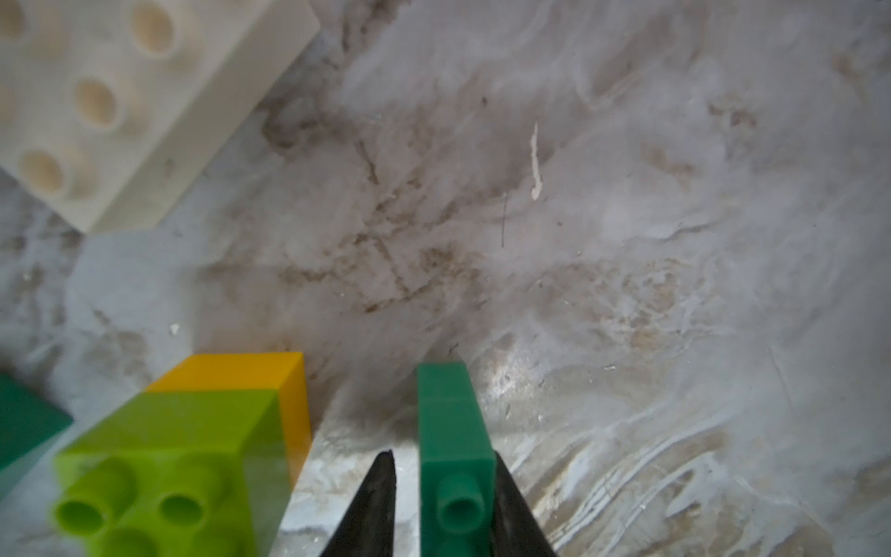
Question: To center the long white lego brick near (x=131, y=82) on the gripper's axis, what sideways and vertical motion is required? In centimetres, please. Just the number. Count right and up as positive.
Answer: (-5.7, 9.4)

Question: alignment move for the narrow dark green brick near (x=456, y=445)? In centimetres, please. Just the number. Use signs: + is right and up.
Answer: (0.3, 3.1)

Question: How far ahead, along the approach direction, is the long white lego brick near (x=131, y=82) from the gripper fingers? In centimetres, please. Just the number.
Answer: 0.5

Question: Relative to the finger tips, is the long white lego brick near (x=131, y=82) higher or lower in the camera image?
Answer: higher

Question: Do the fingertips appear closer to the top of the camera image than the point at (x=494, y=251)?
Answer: no

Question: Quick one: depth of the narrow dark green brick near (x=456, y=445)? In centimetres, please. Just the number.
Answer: 6.6

